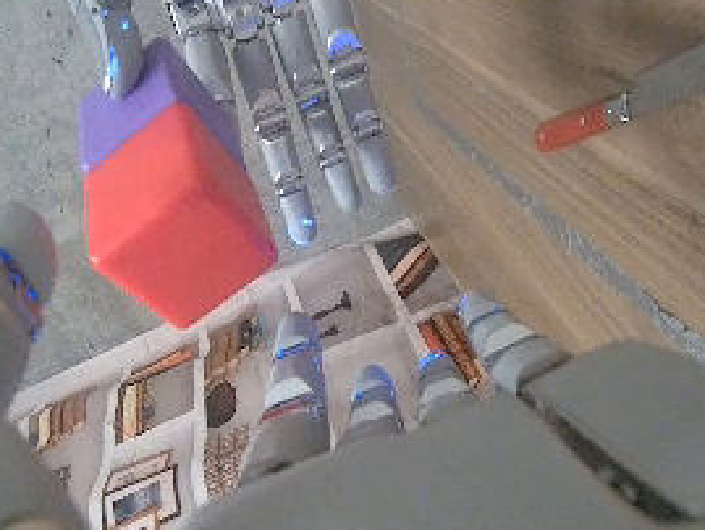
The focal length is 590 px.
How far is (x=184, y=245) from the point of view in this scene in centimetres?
16.3

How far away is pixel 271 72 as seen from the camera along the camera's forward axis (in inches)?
11.26

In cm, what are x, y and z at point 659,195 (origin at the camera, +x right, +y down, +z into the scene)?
(15.0, -3.0, 29.6)

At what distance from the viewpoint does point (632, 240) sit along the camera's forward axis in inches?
13.05

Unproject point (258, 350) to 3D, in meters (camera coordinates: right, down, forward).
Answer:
(-0.142, 0.118, 0.864)

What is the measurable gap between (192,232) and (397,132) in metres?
0.701

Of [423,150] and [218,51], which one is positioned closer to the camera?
[218,51]

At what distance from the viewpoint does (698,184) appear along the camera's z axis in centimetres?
26.5

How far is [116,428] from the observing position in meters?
0.819

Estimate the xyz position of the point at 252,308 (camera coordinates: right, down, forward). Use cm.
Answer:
(-16.4, 6.7, 94.9)

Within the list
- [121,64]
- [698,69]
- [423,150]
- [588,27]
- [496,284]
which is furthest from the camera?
[423,150]

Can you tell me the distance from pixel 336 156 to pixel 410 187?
60.0 cm

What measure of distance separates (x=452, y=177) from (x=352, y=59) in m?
0.384

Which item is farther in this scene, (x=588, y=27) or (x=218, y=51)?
(x=588, y=27)

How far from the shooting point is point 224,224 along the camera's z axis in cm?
16.4

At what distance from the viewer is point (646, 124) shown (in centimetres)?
28.7

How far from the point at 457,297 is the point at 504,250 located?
0.270 m

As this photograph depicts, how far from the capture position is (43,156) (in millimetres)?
822

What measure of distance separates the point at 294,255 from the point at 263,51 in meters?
0.712

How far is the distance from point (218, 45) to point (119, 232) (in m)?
0.142

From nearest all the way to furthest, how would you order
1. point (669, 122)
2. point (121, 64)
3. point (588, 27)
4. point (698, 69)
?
point (121, 64)
point (698, 69)
point (669, 122)
point (588, 27)

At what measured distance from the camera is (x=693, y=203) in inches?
10.73

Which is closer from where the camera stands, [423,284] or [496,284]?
[496,284]
